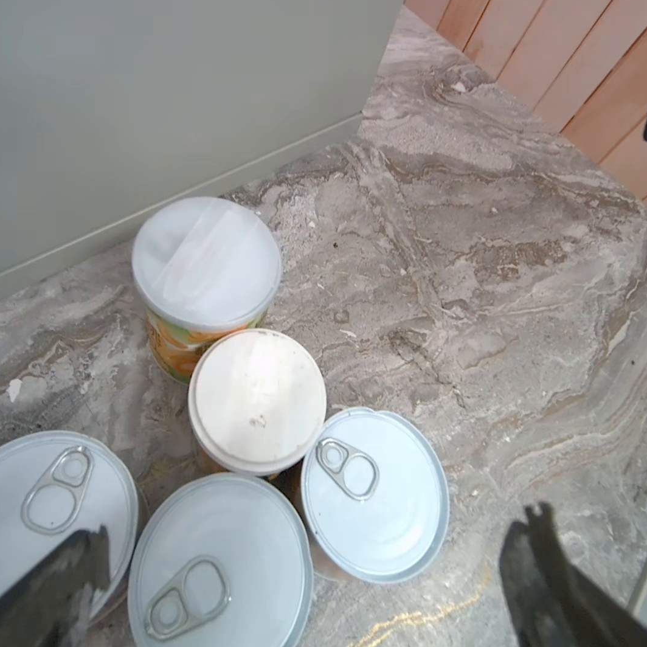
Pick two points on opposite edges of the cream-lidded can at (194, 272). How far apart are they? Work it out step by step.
Physical span: about 7.2 cm
Endpoints: (150, 218), (240, 329)
Span in pixels = sqrt((240 - 150)^2 + (329 - 218)^2) = 143 px
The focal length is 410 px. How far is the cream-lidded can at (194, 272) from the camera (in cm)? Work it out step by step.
Distance = focal length * physical span / span in pixels = 410 * 7.2 / 143 = 20.6 cm
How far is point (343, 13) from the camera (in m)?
0.291
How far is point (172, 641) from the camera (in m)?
0.157
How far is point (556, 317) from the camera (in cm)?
36.3
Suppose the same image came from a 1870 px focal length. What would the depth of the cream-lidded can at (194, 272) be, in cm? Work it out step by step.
Distance = focal length * physical span / span in pixels = 1870 * 7.2 / 143 = 94.2 cm
